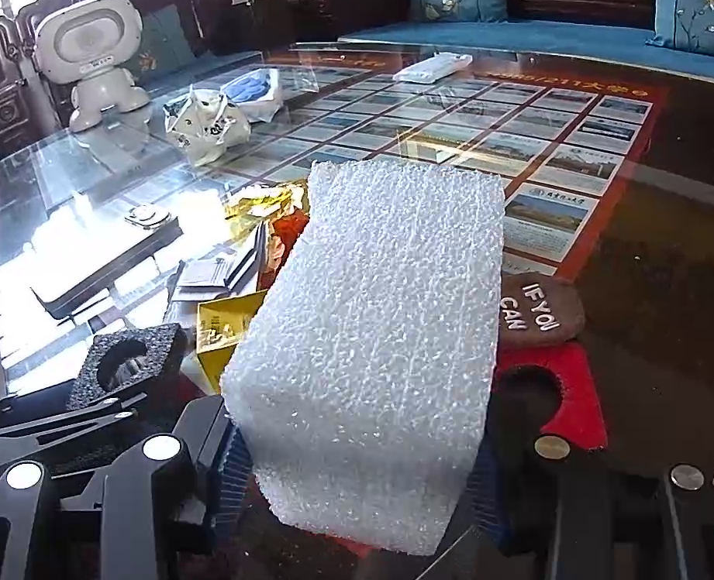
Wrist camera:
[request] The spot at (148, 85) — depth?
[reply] 69.6 in
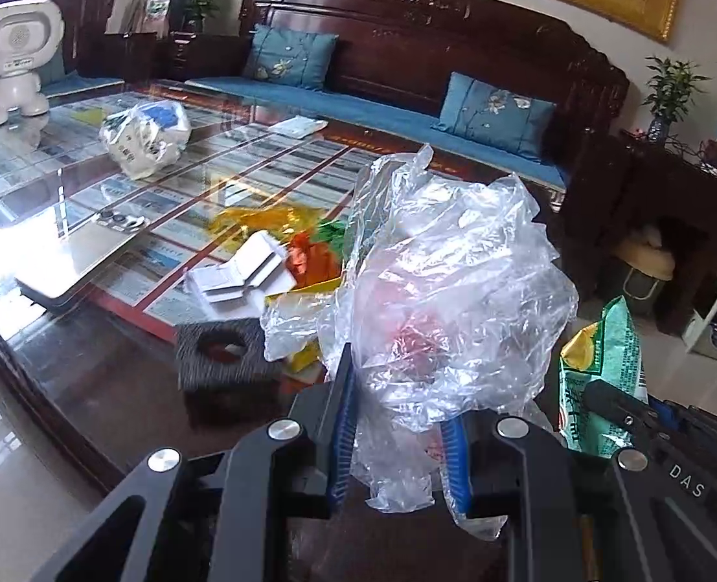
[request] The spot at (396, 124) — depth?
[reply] 58.4 in
